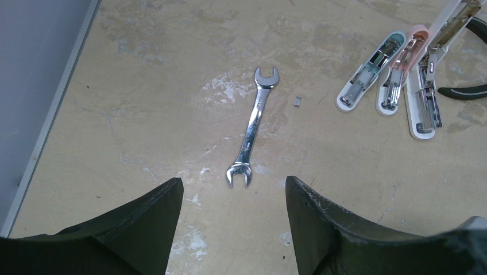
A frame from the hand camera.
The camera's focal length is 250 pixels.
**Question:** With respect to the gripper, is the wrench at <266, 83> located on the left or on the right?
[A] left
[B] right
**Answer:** B

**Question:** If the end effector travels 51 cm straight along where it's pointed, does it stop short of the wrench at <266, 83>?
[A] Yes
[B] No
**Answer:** B

